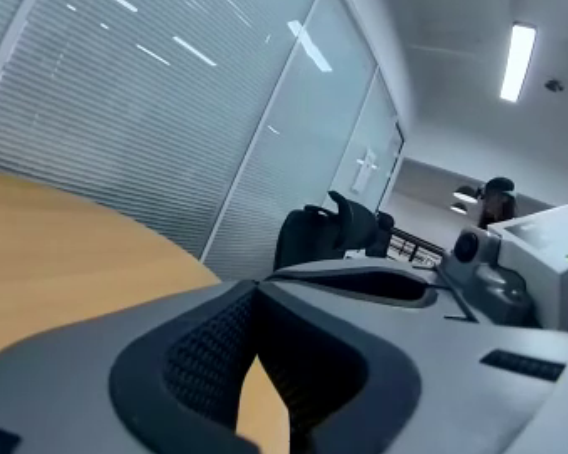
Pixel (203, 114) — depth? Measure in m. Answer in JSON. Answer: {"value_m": 0.98}
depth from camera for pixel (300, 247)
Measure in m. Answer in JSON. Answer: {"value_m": 0.75}
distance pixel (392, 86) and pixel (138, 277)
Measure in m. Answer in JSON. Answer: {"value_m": 2.86}
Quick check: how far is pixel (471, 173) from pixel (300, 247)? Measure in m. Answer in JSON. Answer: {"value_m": 3.76}
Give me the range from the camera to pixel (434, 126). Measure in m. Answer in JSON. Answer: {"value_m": 3.44}
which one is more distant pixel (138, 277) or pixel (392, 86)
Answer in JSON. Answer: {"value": "pixel (392, 86)"}
